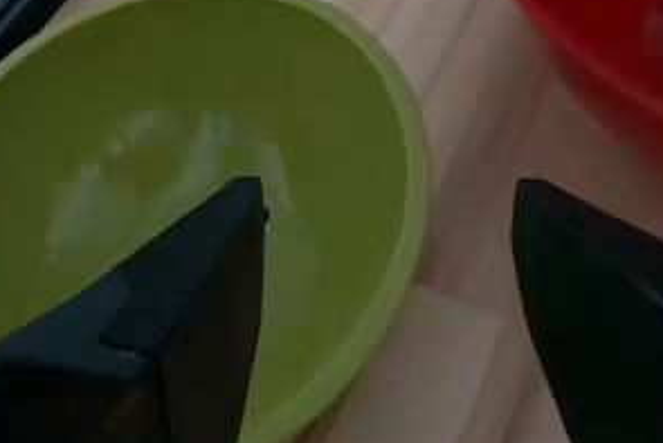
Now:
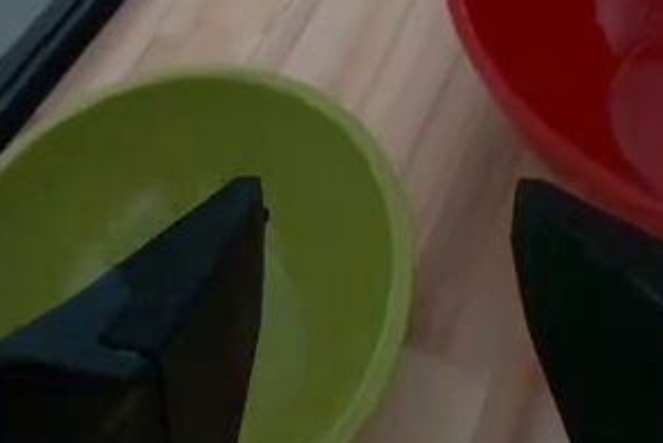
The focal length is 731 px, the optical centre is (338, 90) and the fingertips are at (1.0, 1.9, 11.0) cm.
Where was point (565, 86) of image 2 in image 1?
[599, 7]
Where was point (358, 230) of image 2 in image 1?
[374, 152]
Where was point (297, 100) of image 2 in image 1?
[314, 17]
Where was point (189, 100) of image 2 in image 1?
[198, 15]
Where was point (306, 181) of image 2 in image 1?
[321, 102]
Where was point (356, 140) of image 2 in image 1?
[375, 65]
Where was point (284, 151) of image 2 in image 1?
[298, 71]
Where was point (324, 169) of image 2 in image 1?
[341, 88]
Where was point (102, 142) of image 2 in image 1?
[101, 58]
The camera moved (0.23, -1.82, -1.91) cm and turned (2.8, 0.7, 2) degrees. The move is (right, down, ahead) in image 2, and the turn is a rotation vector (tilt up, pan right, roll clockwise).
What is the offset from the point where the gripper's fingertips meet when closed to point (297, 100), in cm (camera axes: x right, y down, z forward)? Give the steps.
In image 1: (314, 17)
Lens distortion: small
With the camera's turn undone = (314, 17) rotated by (-2.8, -0.7, -2) degrees = (303, 54)
Parallax in y = 54 - 100 = -46 px
Pixels from centre = 54 - 90 = -36 px
Depth = (focal length * move down - pixels from centre * move ahead) / parallax = (731 * (-1.82) - (-36) * (-1.91)) / (-46) = (-1330.42 - 68.76) / (-46) = -1399.18 / (-46) = 30.4 cm
Right of the camera = (x - centre x) * depth / focal length = (297 - 338) * 30.4 / 731 = -1.7 cm
Down from the camera = (y - centre y) * depth / focal length = (100 - 90) * 30.4 / 731 = 0.4 cm
From the fingertips = (right, down, depth) - fingertips = (-1.7, 0.4, 30.4) - (1.0, 1.9, 11.0) = (-2.7, -1.5, 19.4) cm
Would the fingertips close on that exact spot? no
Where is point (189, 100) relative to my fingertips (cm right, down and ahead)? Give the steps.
In image 1: (198, 15)
Lens distortion: small
With the camera's turn undone = (198, 15) rotated by (-2.8, -0.7, -2) degrees = (187, 56)
Parallax in y = 56 - 100 = -44 px
Pixels from centre = 56 - 90 = -34 px
Depth = (focal length * move down - pixels from centre * move ahead) / parallax = (731 * (-1.82) - (-34) * (-1.91)) / (-44) = (-1330.42 - 64.94) / (-44) = -1395.36 / (-44) = 31.7 cm
Right of the camera = (x - centre x) * depth / focal length = (189 - 338) * 31.7 / 731 = -6.5 cm
Down from the camera = (y - centre y) * depth / focal length = (100 - 90) * 31.7 / 731 = 0.4 cm
From the fingertips = (right, down, depth) - fingertips = (-6.5, 0.4, 31.7) - (1.0, 1.9, 11.0) = (-7.5, -1.5, 20.7) cm
Would the fingertips close on that exact spot? no
